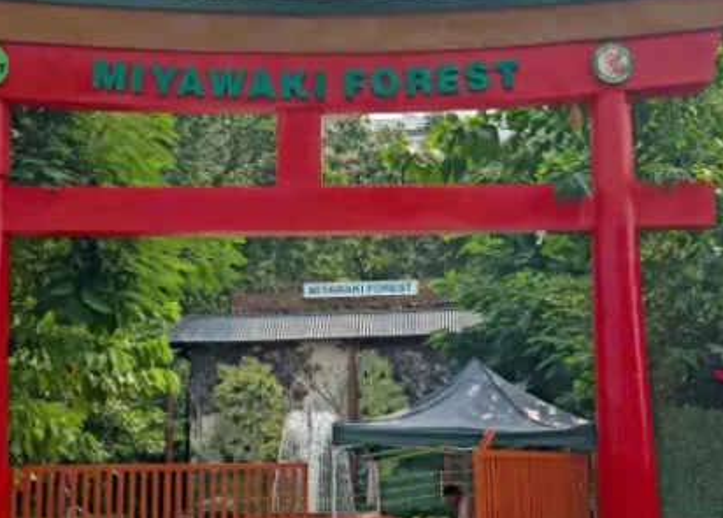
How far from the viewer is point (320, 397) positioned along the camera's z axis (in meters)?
30.8

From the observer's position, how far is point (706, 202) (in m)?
11.9

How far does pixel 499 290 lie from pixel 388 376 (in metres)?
10.0

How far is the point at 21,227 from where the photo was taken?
38.3 feet

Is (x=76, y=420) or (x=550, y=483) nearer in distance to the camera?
(x=550, y=483)

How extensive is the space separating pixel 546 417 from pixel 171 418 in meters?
17.2

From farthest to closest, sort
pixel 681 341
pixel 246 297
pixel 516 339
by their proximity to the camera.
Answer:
pixel 246 297 → pixel 516 339 → pixel 681 341

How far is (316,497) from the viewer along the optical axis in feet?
92.5

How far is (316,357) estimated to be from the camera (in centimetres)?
3111

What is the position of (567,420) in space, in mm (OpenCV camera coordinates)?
(2279, 1784, 14047)

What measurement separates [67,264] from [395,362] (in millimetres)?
18379

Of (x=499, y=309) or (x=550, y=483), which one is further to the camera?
(x=499, y=309)

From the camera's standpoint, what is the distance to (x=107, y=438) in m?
28.8

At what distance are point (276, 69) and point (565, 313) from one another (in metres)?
6.97

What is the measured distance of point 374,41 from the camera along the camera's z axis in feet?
39.8

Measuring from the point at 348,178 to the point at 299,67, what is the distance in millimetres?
26947

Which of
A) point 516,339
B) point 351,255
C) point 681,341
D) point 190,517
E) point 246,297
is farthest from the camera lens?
point 351,255

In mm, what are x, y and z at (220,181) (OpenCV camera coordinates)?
(-4089, -2238, 36855)

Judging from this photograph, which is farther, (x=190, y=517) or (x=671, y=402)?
(x=671, y=402)

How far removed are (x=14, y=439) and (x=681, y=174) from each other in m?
8.11

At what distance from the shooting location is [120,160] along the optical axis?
13734 millimetres

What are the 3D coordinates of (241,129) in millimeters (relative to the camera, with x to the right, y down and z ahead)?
(-3606, -3900, 38157)

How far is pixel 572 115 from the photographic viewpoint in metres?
13.2
